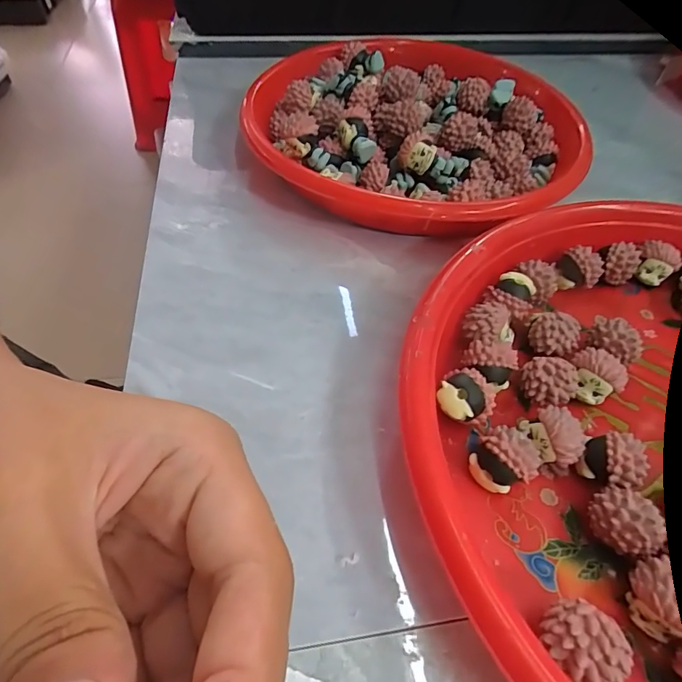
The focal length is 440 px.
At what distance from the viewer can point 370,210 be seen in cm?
21.5

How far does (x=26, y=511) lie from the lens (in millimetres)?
82

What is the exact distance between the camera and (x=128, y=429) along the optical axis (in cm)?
10.3

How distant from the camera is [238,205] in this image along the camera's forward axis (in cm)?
24.4

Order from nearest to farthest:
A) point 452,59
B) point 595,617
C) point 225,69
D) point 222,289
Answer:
point 595,617 < point 222,289 < point 452,59 < point 225,69

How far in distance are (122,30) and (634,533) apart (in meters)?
1.93

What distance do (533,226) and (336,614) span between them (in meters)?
0.18

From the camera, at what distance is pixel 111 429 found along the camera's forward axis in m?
0.10

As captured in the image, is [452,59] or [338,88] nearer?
[338,88]

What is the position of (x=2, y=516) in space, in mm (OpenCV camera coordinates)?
(-61, 32, 80)

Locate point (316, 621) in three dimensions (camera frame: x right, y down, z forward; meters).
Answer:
(-0.007, 0.081, 0.128)

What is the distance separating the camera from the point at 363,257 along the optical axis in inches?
8.78

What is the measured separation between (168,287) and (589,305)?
19.6 cm

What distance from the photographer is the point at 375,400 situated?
0.18m

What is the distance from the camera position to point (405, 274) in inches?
8.54

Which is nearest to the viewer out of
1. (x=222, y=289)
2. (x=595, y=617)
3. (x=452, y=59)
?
(x=595, y=617)

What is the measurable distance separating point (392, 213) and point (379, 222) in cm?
1.2

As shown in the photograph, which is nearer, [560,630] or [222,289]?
[560,630]

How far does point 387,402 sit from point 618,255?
0.13 m

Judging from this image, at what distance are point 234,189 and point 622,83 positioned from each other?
1.164 feet

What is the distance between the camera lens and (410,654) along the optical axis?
0.12m

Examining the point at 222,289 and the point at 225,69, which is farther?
the point at 225,69

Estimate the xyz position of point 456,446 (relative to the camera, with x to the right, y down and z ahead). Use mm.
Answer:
(42, 38, 161)
